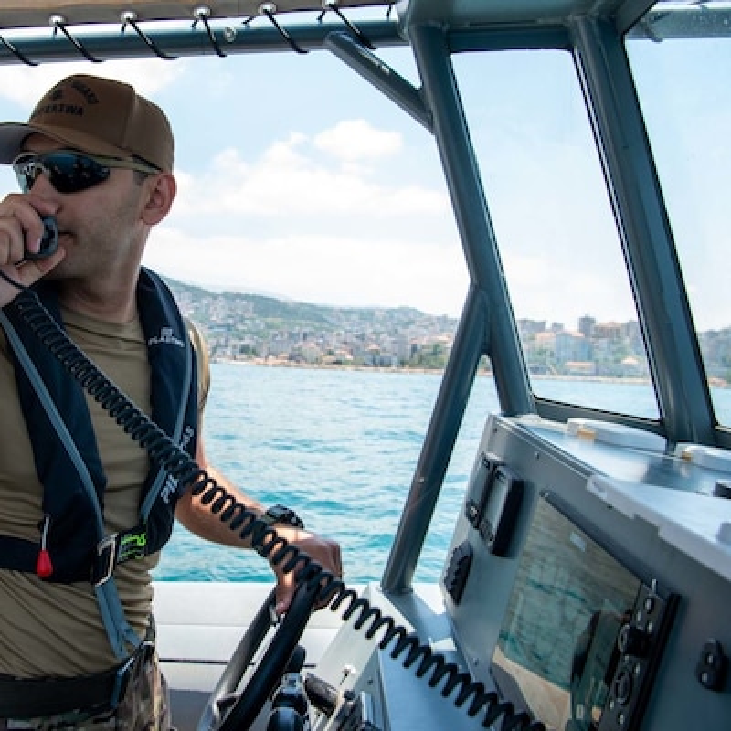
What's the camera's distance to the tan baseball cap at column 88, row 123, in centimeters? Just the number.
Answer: 161.1
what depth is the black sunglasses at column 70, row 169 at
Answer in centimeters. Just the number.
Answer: 157.3
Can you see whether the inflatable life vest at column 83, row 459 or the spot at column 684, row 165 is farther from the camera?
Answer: spot at column 684, row 165
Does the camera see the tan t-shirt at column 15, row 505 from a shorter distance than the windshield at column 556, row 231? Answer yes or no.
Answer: yes
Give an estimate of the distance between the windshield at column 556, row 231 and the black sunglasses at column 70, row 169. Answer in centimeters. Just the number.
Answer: 111.3
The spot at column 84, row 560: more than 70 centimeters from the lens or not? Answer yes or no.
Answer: yes
